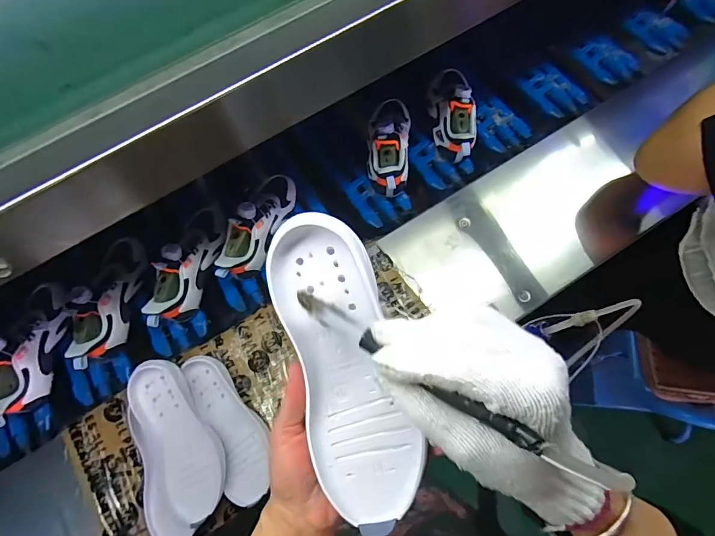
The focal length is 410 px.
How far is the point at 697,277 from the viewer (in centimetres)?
67.3

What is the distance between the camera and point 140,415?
56.9 cm

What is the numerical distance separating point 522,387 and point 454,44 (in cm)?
79.5

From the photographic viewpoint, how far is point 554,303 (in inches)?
43.49

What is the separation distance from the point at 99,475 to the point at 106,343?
187mm

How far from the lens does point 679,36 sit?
86.2 centimetres

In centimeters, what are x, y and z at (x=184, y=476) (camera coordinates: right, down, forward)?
(-23.2, 28.1, 55.7)

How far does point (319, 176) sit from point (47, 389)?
571 mm

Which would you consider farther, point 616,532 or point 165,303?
point 165,303

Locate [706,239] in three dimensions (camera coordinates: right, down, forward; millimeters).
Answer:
(576, -47, 681)

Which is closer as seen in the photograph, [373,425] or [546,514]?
[546,514]

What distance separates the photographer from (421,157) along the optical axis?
31.14 inches

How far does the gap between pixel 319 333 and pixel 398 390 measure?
0.086 m

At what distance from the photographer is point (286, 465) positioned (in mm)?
308

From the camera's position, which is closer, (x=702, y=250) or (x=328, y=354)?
(x=328, y=354)

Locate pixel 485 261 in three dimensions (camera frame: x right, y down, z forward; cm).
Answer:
(36.8, -2.0, 118.9)

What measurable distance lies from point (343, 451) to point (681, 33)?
1.079m

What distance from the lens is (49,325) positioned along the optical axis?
66.0cm

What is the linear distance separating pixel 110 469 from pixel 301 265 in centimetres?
51.6

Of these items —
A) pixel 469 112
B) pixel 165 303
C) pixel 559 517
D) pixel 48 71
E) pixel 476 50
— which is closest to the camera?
pixel 559 517

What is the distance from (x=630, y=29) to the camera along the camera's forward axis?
904mm

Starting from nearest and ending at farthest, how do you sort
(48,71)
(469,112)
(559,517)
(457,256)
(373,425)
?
1. (559,517)
2. (373,425)
3. (48,71)
4. (469,112)
5. (457,256)

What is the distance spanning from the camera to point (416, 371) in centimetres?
22.2
